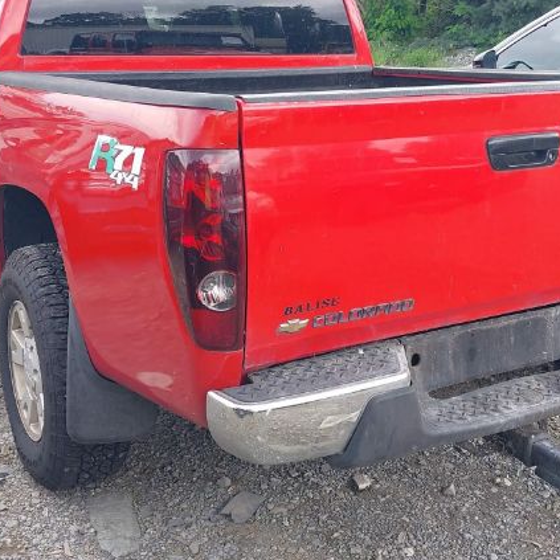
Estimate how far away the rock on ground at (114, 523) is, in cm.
288.7
